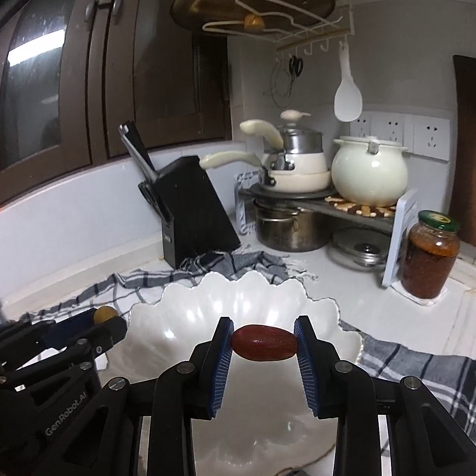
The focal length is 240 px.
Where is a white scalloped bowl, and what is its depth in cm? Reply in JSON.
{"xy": [264, 432], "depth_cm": 19.0}
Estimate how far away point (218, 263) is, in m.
0.467
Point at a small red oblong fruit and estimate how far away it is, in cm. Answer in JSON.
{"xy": [254, 342], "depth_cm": 10.7}
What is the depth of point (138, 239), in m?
0.511
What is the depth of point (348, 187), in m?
0.409
